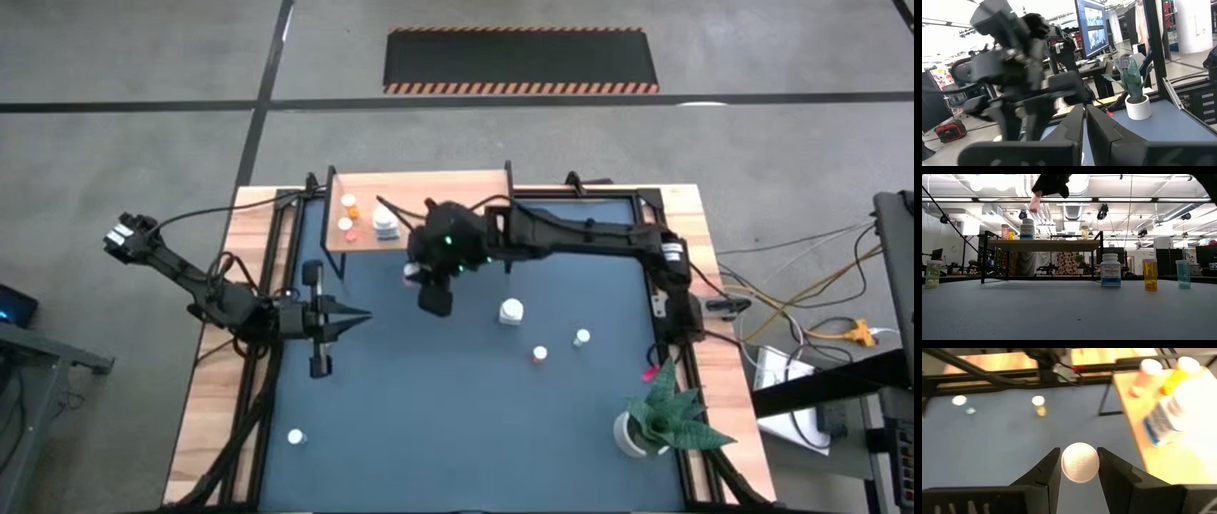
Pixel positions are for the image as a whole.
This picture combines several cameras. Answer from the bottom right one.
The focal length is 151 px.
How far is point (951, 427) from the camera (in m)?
0.413
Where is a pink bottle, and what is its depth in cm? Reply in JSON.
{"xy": [1079, 462], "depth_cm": 9.8}
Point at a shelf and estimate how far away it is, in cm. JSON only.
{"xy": [1180, 458], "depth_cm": 21.5}
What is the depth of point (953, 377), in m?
0.470
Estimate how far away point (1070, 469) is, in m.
0.098
